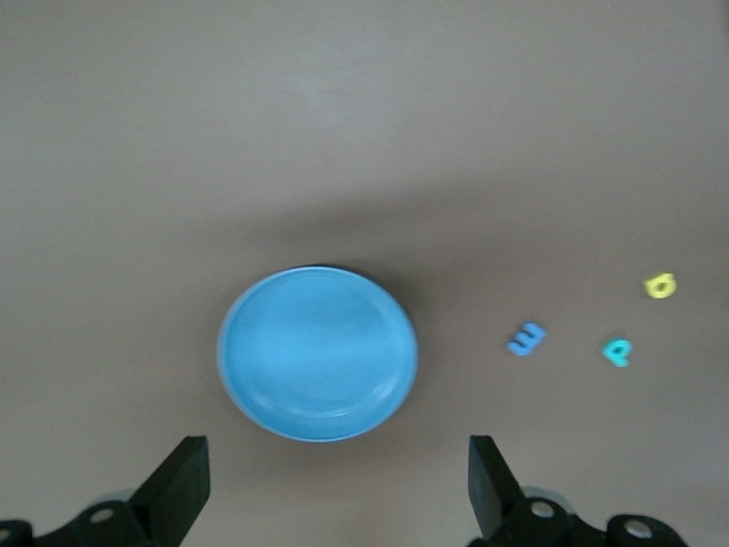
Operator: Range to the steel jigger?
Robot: not in view
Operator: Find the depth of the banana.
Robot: no banana in this image
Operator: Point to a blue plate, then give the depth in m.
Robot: x=318, y=354, 0.468 m
